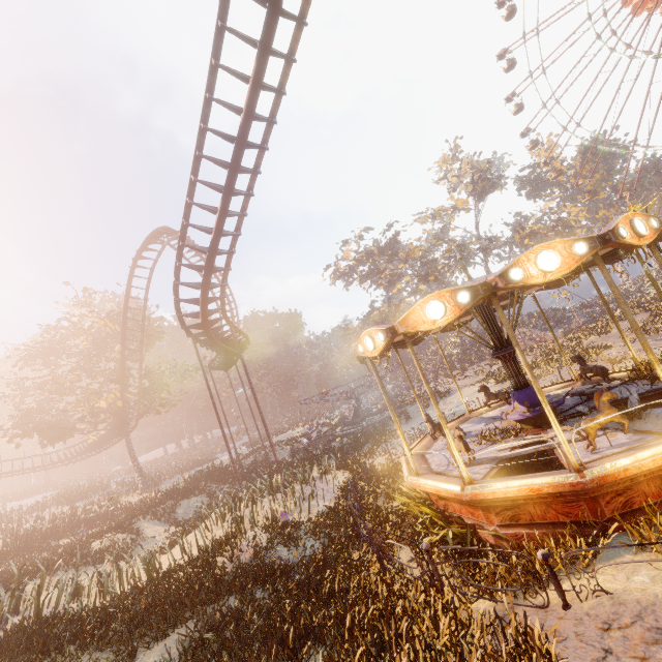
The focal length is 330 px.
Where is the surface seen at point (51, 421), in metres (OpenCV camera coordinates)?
(-24.33, 7.87, 28.78)

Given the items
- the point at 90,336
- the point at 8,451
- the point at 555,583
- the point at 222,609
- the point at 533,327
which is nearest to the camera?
the point at 555,583

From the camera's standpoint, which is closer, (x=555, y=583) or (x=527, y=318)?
(x=555, y=583)

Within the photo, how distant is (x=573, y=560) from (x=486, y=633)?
2.02 metres

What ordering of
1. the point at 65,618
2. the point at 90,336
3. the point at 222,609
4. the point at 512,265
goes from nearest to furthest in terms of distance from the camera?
the point at 512,265
the point at 222,609
the point at 65,618
the point at 90,336

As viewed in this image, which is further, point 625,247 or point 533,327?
point 533,327

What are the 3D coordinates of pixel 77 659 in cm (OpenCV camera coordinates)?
(-534, 690, 696)

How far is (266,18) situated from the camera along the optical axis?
8.67m

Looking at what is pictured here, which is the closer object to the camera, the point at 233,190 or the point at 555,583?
the point at 555,583

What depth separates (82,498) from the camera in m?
35.2

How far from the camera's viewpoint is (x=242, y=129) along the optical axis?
1055cm

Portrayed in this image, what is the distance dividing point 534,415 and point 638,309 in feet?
114

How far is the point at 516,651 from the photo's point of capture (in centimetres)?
357

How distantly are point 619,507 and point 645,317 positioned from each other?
30.8m

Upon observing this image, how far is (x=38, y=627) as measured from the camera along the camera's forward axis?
8.89 meters

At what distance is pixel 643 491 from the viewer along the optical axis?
18.2 ft

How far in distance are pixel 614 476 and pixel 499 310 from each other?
3.14 metres

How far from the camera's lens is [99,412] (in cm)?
2919

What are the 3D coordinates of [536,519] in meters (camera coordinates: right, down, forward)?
(3.84, 3.53, 6.19)

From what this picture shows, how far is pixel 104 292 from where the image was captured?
247 feet

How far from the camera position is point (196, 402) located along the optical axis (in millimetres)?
75750

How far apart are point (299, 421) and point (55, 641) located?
4615 cm

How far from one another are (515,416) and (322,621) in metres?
6.44
